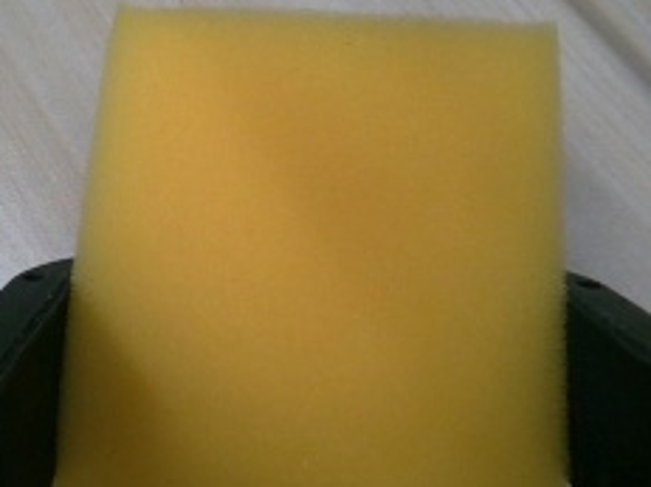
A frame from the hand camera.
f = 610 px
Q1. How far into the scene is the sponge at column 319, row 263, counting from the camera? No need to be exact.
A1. 0.08 metres.

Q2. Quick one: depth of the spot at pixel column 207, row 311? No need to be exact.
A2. 0.08 metres.

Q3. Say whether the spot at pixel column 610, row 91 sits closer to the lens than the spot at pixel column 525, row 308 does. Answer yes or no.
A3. No.

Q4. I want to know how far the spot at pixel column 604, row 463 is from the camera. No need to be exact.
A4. 0.08 metres.

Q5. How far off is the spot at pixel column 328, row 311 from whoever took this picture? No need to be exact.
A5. 0.08 metres.

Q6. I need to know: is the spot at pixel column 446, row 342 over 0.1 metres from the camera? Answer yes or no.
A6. No.

